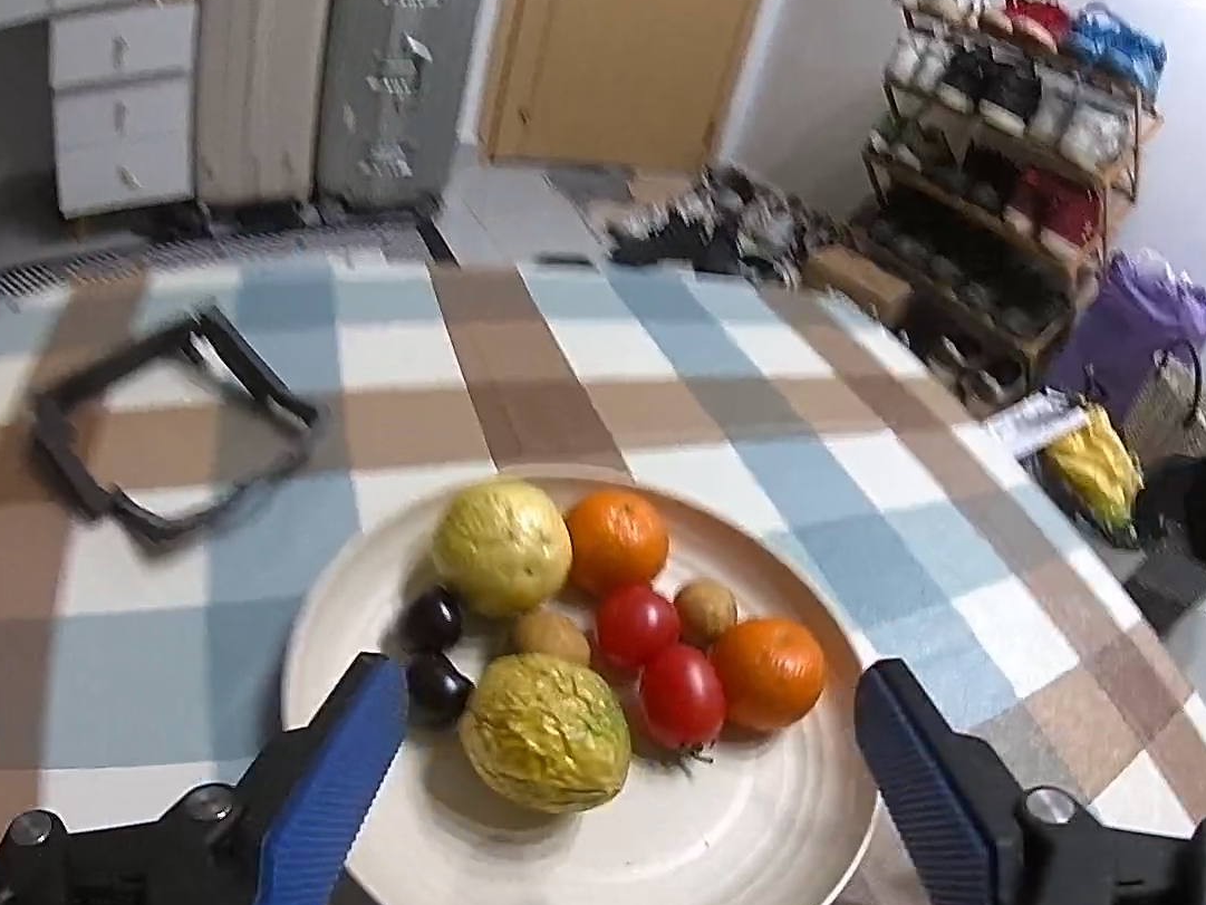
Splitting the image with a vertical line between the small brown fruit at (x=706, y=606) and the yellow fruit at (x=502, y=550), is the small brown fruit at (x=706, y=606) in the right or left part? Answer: right
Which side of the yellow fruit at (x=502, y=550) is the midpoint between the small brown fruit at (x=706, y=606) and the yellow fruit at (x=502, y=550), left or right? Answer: right
